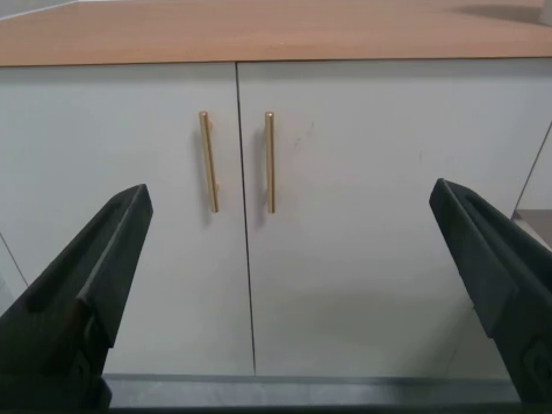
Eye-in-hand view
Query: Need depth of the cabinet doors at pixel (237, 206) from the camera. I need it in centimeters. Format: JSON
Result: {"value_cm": 55.7}
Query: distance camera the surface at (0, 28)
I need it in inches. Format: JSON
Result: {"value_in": 22.1}
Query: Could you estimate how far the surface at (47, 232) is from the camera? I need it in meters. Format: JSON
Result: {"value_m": 0.577}
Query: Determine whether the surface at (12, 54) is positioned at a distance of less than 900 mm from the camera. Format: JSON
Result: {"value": true}
